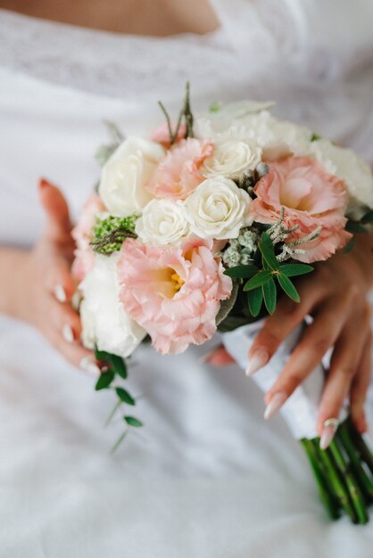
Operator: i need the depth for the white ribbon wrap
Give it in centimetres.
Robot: 63.6 cm
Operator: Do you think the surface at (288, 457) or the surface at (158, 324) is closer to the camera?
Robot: the surface at (158, 324)
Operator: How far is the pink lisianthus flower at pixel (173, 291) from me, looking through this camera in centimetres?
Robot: 52.8 cm
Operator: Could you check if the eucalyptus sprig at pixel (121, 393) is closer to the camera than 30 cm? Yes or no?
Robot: no
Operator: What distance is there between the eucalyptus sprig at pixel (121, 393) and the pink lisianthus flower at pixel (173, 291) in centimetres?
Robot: 11.1 cm
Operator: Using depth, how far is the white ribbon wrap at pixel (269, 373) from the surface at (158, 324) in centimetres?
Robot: 15.0 cm
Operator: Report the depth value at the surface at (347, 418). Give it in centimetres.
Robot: 66.3 cm
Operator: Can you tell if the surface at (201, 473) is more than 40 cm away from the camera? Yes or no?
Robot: yes
